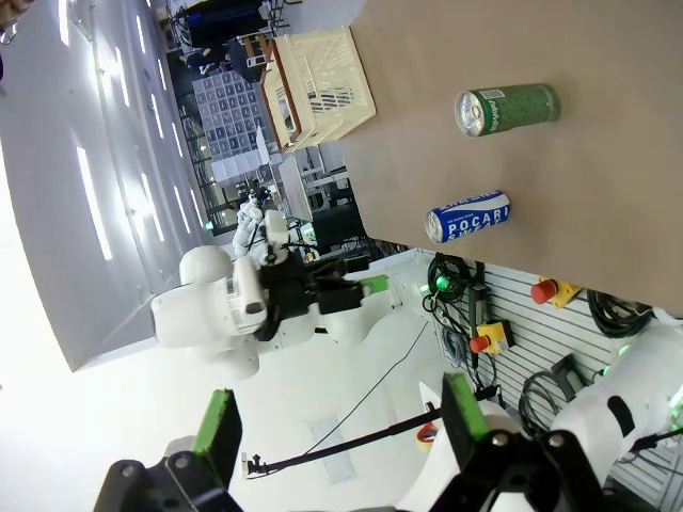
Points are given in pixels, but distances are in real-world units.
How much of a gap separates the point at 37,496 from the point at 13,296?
118.6 centimetres

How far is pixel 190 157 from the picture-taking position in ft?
17.97

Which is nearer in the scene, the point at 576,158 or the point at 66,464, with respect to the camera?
the point at 576,158

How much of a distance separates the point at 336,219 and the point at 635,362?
2530 millimetres

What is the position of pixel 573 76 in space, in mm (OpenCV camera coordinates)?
(289, -233, 369)

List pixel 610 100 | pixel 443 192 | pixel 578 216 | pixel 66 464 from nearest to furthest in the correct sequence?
pixel 610 100
pixel 578 216
pixel 443 192
pixel 66 464

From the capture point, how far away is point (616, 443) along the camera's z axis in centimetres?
34.3

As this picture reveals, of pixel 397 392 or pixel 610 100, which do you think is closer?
pixel 610 100

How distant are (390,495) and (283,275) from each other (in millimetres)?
1548

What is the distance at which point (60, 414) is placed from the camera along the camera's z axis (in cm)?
150.7

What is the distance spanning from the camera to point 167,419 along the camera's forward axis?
5.059 ft

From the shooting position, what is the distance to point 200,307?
46.4cm

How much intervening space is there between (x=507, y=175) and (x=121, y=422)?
1.81 m

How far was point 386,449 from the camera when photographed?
1590 mm

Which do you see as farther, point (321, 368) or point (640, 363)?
point (321, 368)

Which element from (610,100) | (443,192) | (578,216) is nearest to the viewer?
(610,100)

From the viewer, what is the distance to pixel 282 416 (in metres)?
1.56

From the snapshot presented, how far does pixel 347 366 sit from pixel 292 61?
1.20 meters

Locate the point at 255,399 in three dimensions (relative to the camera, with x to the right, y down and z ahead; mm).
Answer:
(-337, 552, 1552)

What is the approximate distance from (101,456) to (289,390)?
104.6 centimetres

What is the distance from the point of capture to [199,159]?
549.7 cm

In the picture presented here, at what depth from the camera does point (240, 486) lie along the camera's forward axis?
151.3cm

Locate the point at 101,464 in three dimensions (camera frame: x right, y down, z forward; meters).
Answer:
(-1.163, 0.977, 1.514)
